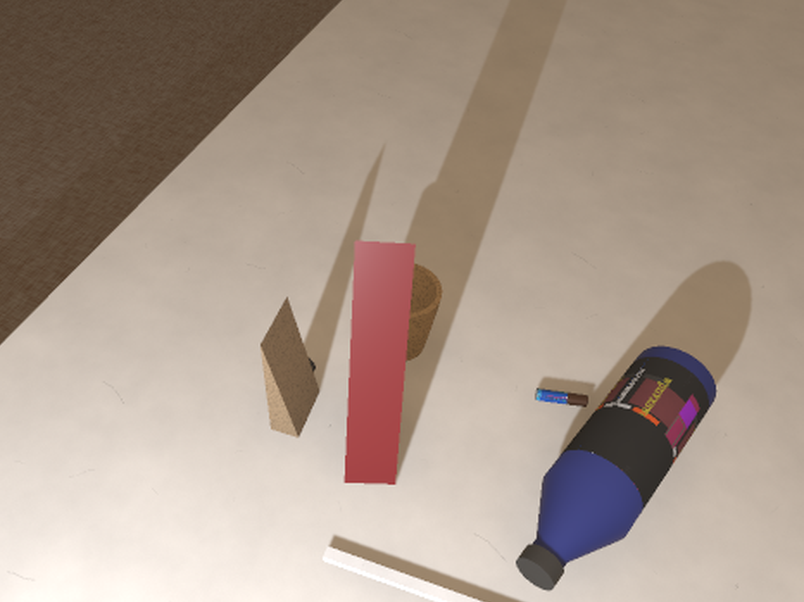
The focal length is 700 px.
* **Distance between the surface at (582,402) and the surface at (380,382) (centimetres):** 20cm
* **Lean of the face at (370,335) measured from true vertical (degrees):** 25°
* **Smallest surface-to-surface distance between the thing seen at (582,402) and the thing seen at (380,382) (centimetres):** 12cm
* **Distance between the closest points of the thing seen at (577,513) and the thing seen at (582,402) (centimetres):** 2cm
